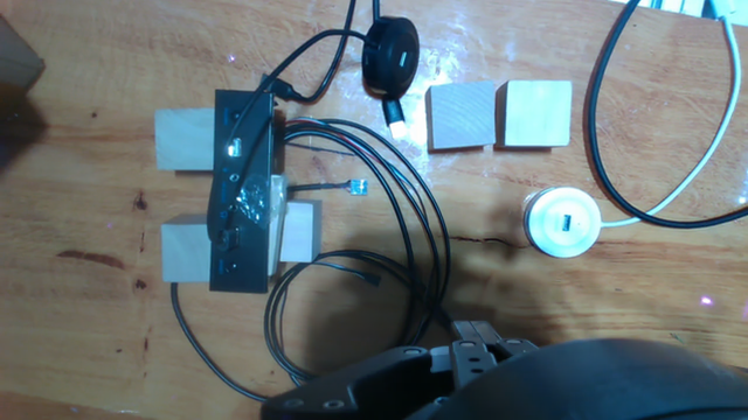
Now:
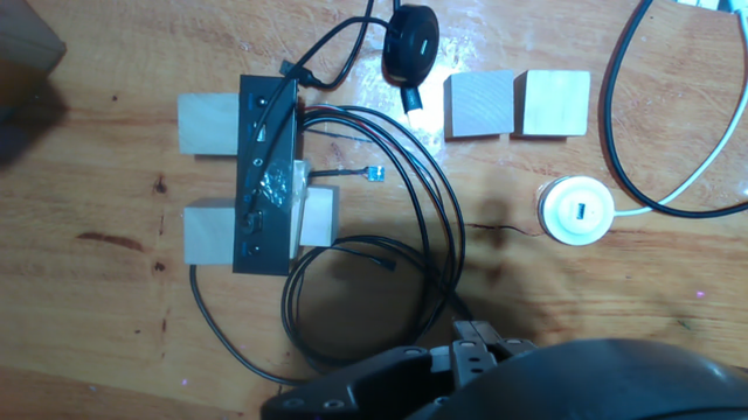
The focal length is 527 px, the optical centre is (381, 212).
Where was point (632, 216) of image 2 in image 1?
[620, 227]
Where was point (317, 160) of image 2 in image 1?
[299, 174]
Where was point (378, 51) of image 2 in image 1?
[358, 64]
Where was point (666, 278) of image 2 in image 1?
[657, 290]
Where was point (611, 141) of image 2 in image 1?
[596, 151]
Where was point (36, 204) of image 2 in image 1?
[16, 223]
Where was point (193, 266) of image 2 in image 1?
[174, 284]
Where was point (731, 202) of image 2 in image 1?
[721, 211]
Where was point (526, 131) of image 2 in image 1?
[508, 142]
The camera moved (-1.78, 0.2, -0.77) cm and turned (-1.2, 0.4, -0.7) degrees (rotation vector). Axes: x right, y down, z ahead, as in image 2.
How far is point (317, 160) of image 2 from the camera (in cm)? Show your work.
Match in image 1: (299, 174)
Lens distortion: small
Corrected for the turn = (299, 174) rotated by (1.2, -0.4, 0.7) degrees = (296, 162)
Parallax in x = 296 - 317 = -21 px
Pixels from centre = 296 - 381 = -85 px
Depth = (focal length * move right - pixels from centre * move ahead) / parallax = (527 * (-1.78) - (-85) * (-0.77)) / (-21) = (-938.06 - 65.45) / (-21) = -1003.51 / (-21) = 47.8 cm
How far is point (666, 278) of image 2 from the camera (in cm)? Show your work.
Match in image 1: (657, 290)
Lens distortion: small
Corrected for the turn = (657, 290) rotated by (1.2, -0.4, 0.7) degrees = (651, 282)
Parallax in x = 651 - 666 = -15 px
Pixels from centre = 651 - 381 = 270 px
Depth = (focal length * move right - pixels from centre * move ahead) / parallax = (527 * (-1.78) - 270 * (-0.77)) / (-15) = (-938.06 - (-207.9)) / (-15) = -730.16 / (-15) = 48.7 cm
